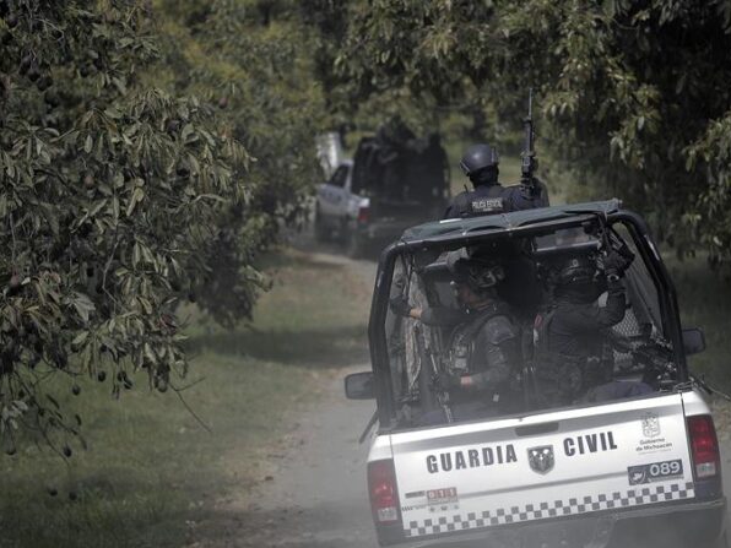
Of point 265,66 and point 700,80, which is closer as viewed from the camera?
point 700,80

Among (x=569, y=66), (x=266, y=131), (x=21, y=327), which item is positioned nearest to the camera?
(x=21, y=327)

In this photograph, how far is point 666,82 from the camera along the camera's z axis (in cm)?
2334

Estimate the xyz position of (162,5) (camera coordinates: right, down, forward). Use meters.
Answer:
(-2.49, -3.30, 33.95)

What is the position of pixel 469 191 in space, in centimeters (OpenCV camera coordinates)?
(65, -52, 1741)

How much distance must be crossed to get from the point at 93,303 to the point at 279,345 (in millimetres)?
23124

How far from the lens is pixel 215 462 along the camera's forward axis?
23475mm

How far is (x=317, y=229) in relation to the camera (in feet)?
202

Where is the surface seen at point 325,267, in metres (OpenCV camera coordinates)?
(-0.78, -0.12, 54.36)

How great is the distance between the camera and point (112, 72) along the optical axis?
50.4 feet

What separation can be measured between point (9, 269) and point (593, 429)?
2.77 metres

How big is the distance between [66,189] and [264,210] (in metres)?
23.2

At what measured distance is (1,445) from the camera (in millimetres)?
23973

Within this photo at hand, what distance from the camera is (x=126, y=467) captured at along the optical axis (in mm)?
22798

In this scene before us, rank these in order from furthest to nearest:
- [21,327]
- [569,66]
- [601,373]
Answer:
[569,66] → [601,373] → [21,327]

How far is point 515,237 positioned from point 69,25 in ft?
9.55

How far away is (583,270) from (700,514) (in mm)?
1904

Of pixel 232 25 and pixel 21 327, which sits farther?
pixel 232 25

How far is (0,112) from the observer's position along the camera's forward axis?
45.8 ft

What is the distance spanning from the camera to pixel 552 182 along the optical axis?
4056cm

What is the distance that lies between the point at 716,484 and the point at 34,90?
5.48 metres

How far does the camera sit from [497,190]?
17036 millimetres

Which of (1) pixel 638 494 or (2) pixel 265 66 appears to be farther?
(2) pixel 265 66
